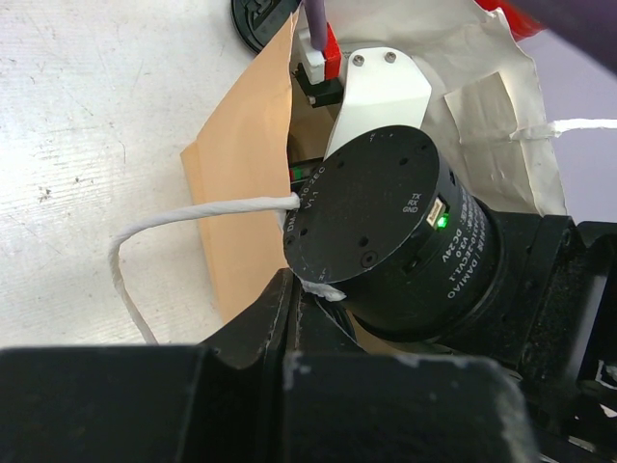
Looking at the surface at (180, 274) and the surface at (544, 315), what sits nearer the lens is the surface at (544, 315).
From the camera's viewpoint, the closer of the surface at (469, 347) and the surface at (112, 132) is the surface at (469, 347).
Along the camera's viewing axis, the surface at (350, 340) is 84 mm out.
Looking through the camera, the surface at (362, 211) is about 116 mm away.
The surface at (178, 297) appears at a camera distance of 364 mm.
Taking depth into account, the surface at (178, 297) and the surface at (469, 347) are 299 mm apart.
